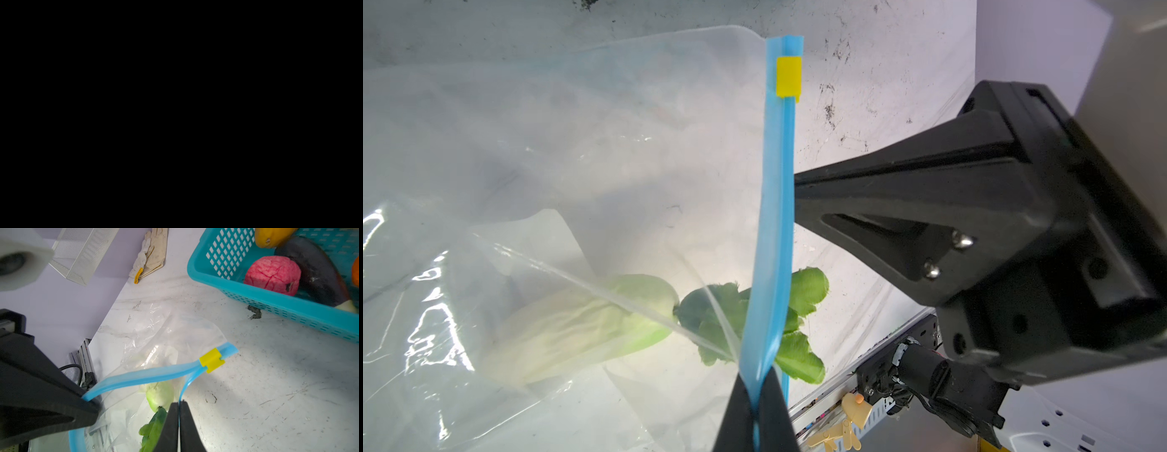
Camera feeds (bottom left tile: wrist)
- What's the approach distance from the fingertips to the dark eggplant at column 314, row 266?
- 124 millimetres
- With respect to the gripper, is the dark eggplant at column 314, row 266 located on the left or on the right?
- right
